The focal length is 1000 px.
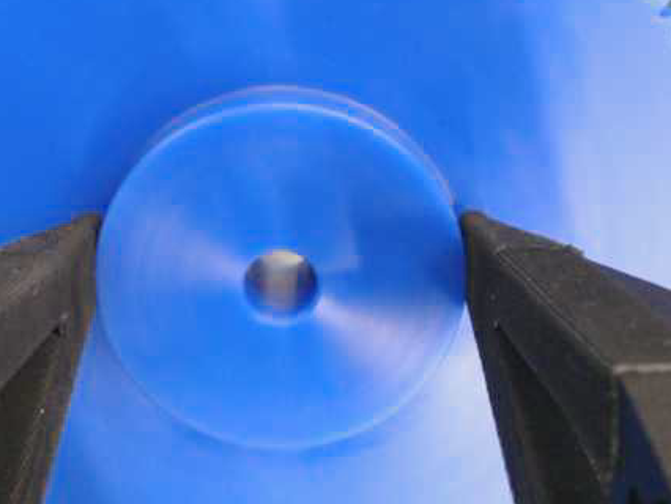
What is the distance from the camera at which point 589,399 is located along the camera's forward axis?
10.8cm

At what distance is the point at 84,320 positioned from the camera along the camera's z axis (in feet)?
0.509

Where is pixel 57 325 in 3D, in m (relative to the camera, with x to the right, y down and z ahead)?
(-0.039, 0.010, 0.141)

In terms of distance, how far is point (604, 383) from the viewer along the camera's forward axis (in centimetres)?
10.3

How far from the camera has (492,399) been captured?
5.77 inches

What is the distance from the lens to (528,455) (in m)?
0.134

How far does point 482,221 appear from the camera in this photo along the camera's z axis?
156 mm

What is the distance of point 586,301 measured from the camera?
0.118 m

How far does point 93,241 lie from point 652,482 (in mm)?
95

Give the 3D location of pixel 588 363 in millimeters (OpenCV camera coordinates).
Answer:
(27, 12, 107)

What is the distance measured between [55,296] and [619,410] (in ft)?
0.255

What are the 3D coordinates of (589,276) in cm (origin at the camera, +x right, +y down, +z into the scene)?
(3.2, 0.3, 12.8)

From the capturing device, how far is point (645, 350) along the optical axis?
0.103 m

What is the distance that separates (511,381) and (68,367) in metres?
0.064

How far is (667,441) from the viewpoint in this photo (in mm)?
92
